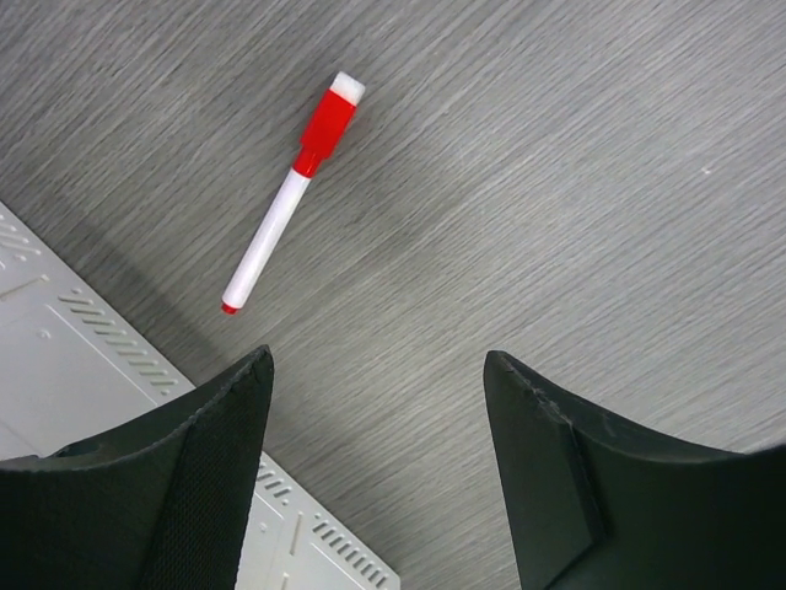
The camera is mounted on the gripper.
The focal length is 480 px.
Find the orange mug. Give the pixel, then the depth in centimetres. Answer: No orange mug in view, so I can't say.
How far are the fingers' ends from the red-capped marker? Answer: approx 8.3 cm
